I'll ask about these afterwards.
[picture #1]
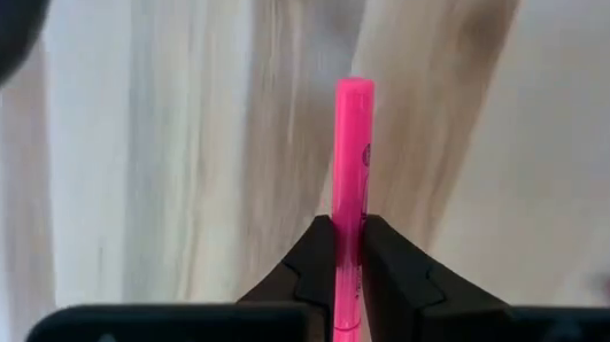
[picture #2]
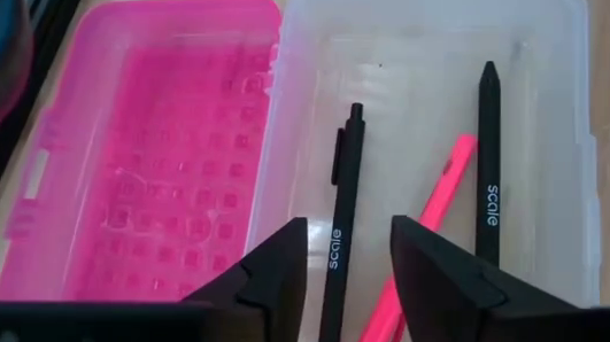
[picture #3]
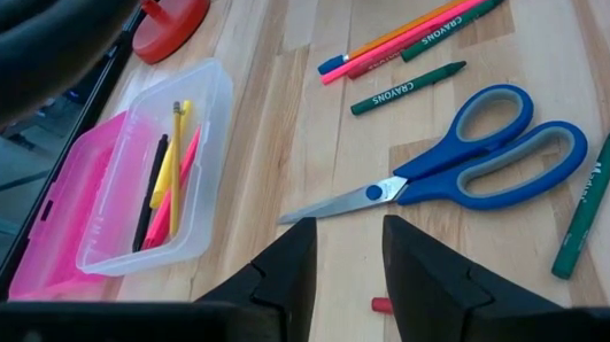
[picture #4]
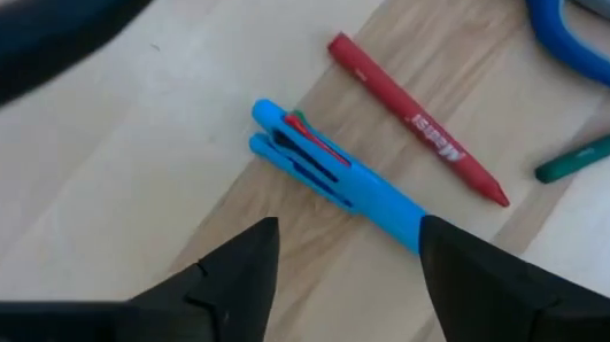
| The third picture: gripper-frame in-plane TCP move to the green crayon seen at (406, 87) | 5 cm right and 2 cm up. |
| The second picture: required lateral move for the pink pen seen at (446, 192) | Right. |
